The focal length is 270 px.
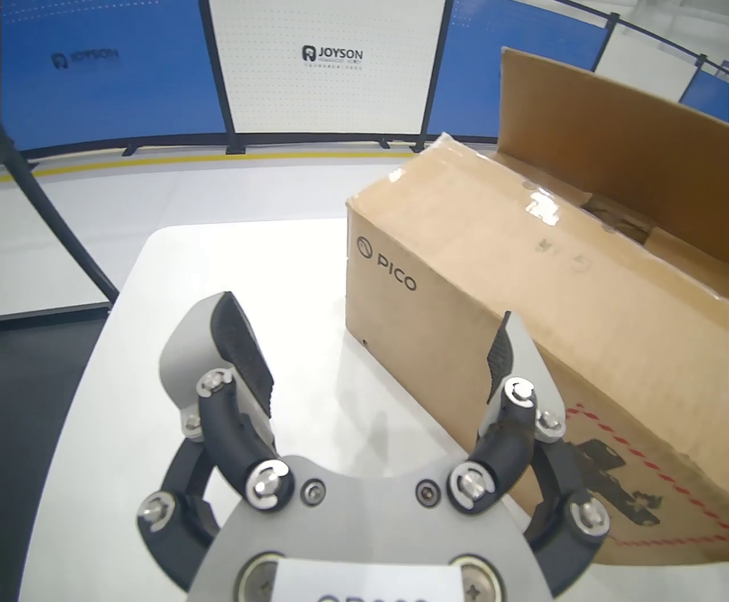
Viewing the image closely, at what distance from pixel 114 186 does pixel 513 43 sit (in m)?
2.974

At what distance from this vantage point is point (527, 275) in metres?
0.173

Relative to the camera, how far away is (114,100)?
1.603 metres

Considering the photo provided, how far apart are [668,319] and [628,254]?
5.1 cm

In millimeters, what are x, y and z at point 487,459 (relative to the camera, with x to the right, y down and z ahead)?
(29, 39, 66)

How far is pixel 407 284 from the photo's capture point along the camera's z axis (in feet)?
0.659

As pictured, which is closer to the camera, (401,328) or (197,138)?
(401,328)

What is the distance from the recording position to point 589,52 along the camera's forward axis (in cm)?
205.7

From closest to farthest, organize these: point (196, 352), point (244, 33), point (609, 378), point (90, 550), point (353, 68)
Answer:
point (196, 352) → point (609, 378) → point (90, 550) → point (244, 33) → point (353, 68)

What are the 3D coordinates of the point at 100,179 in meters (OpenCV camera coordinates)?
(-1.743, -0.780, 1.629)

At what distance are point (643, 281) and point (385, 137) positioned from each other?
2476mm

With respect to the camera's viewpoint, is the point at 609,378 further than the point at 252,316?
No

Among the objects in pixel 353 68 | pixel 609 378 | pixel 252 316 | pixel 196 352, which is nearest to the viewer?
pixel 196 352

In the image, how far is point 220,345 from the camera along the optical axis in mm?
86

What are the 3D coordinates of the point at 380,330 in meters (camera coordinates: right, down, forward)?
(0.009, 0.029, 0.267)

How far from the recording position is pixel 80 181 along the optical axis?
1.597 metres

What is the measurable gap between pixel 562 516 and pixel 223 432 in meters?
0.087

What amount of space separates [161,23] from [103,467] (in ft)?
7.713

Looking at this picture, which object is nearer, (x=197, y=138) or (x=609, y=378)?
(x=609, y=378)

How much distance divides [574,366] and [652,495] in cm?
9.3

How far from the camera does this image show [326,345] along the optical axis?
0.313 metres

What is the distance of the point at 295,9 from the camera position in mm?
1545

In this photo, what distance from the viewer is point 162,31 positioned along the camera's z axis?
1440 millimetres
